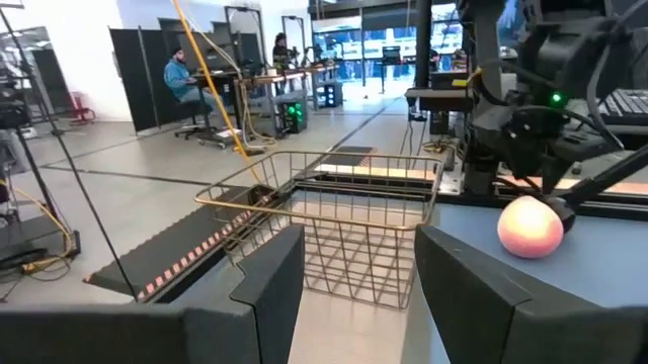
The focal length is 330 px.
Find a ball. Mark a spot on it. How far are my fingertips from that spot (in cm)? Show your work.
Where the fingertips would meet: pixel (357, 242), depth ≈ 11.0 cm
Ball: pixel (530, 223), depth ≈ 42.0 cm
Forward = object depth − fingertip depth = 42.0 − 11.0 = 31.0 cm
Right of the fingertips ≈ 25.3 cm
Down from the fingertips ≈ 3.1 cm
Straight-line distance = √(forward² + right² + down²) = √(31.0² + 25.3² + 3.1²) = 40.1 cm
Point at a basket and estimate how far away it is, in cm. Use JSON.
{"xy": [358, 203], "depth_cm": 64.6}
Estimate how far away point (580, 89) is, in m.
0.337
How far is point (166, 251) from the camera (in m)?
2.203
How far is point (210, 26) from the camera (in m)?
5.236
